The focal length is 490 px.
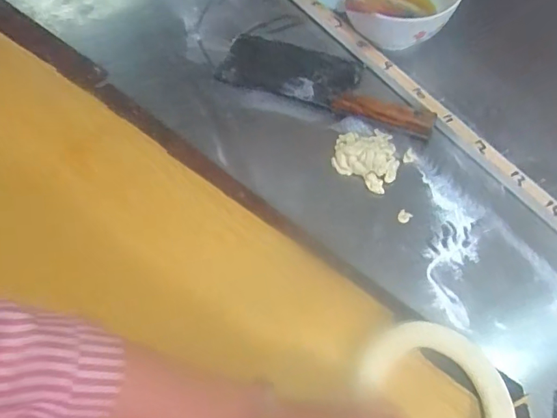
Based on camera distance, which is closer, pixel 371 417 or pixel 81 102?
pixel 371 417

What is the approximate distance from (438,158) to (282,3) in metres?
0.306

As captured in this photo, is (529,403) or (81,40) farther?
(81,40)

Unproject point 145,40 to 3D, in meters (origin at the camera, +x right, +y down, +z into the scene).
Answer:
(-0.178, -0.226, 0.657)

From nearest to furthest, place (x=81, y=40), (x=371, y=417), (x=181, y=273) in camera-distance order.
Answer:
(x=371, y=417) → (x=181, y=273) → (x=81, y=40)

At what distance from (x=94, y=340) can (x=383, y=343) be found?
26.2 centimetres

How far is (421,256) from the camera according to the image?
0.506m

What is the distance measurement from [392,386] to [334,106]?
32.1cm

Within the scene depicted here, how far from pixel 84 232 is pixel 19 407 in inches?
10.82

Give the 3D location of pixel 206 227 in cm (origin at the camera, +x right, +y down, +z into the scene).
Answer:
(-7.7, 2.0, 52.8)

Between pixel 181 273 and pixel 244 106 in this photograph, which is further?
pixel 244 106

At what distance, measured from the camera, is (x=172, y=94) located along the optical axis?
2.012 feet

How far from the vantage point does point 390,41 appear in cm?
59.7

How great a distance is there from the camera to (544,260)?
495 mm

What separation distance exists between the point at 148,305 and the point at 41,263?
0.123 m

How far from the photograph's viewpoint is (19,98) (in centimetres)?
60.5

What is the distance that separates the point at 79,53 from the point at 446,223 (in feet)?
1.699

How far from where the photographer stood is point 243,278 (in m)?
0.509

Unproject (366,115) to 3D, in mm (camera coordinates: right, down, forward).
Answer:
(103, -109, 573)

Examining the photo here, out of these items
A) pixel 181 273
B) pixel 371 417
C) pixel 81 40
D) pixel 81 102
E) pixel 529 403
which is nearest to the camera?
pixel 371 417

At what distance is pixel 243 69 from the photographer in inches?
24.74

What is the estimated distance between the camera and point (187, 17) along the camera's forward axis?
67.1cm

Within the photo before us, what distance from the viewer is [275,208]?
0.536 meters
